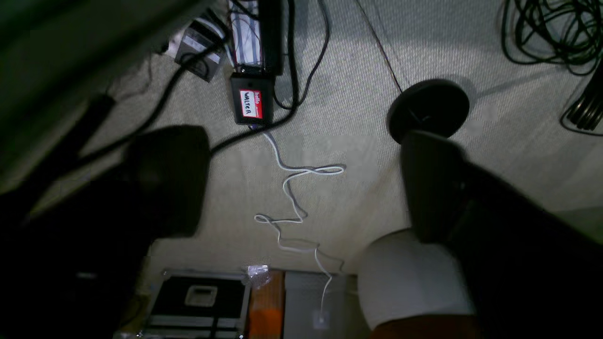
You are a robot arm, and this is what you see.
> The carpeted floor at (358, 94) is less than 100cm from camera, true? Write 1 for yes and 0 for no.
1
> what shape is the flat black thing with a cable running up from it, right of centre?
round, like a disc
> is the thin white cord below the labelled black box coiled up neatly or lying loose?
It's lying loose in a wavy, tangled line.
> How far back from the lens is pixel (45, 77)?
approx. 11.4cm
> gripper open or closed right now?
open
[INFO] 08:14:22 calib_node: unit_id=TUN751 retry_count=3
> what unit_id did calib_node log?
TUN751
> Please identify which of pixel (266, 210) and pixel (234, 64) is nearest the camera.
pixel (234, 64)
